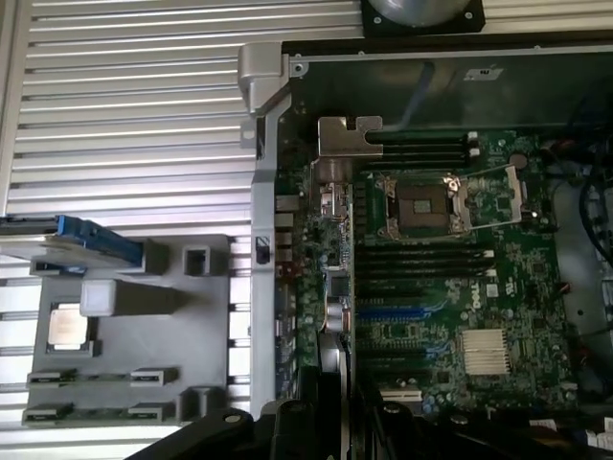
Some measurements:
**Question:** Point to the motherboard.
**Answer:** (431, 287)

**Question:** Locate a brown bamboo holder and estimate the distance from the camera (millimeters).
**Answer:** I can't tell, because I don't see any brown bamboo holder.

